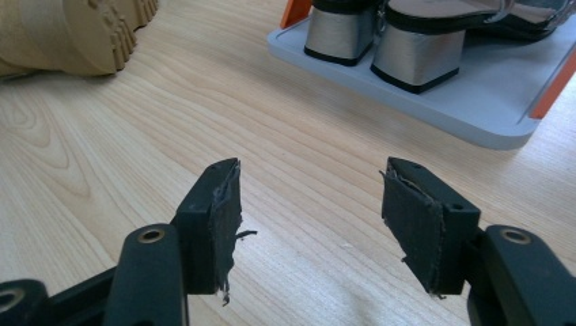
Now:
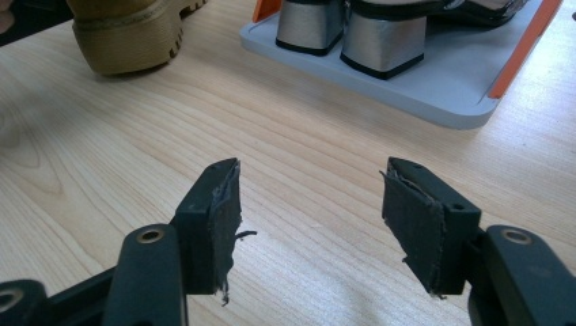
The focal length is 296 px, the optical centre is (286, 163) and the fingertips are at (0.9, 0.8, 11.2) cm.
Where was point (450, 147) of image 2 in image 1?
[486, 168]
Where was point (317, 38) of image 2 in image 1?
[347, 48]
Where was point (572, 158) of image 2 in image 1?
out of view
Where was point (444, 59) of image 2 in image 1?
[481, 74]
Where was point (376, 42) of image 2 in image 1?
[411, 56]
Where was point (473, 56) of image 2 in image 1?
[512, 72]
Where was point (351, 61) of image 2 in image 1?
[382, 73]
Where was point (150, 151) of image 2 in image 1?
[176, 157]
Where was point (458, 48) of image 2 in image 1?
[496, 63]
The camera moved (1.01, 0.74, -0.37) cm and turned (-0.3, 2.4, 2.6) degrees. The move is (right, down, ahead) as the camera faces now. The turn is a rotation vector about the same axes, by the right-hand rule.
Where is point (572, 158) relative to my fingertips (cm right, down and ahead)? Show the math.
In image 1: out of view, so can't triangulate
Estimated depth ≈ 17.6 cm
Right of the camera ≈ 17.2 cm
Down from the camera ≈ -0.3 cm
Offset = (right, down, depth) - fingertips = (17.2, -0.3, 17.6) - (0.9, 0.8, 11.2) = (16.3, -1.1, 6.4) cm
Between the fingers? no
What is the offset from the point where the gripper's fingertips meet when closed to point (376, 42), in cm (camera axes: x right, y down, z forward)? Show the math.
In image 1: (411, 56)
Lens distortion: small
With the camera's turn undone = (411, 56) rotated by (0.3, -2.4, -2.6) degrees = (392, 51)
Parallax in x = 392 - 376 = 16 px
Pixels from centre = 392 - 286 = 106 px
Depth = (focal length × move right - pixels from centre × move ahead) / parallax = (296 × 1.01 - 106 × (-0.37)) / 16 = (298.96 - (-39.22)) / 16 = 338.18 / 16 = 21.1 cm
Right of the camera = (x - centre x) × depth / focal length = (376 - 286) × 21.1 / 296 = 6.4 cm
Down from the camera = (y - centre y) × depth / focal length = (42 - 163) × 21.1 / 296 = -8.6 cm
Offset = (right, down, depth) - fingertips = (6.4, -8.6, 21.1) - (0.9, 0.8, 11.2) = (5.5, -9.4, 9.9) cm
Between the fingers? no
